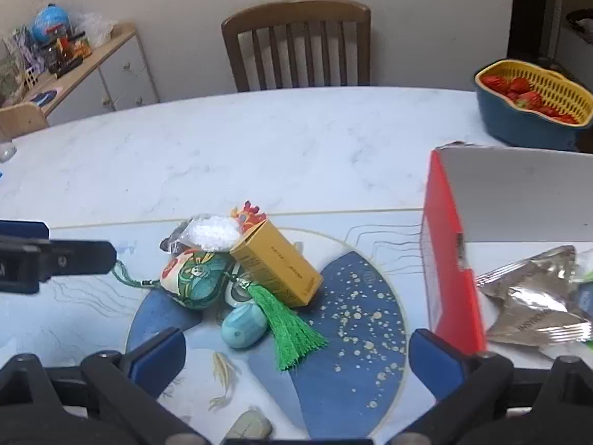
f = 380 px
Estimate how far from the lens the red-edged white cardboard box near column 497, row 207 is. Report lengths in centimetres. Roughly 32.1 centimetres
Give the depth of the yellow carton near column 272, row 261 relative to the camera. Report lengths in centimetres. Roughly 30.0 centimetres
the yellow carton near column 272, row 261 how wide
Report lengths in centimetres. Roughly 4.1 centimetres
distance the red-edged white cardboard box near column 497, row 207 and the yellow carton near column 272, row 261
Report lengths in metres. Roughly 0.211 metres
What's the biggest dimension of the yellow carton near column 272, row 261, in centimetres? Roughly 7.5 centimetres
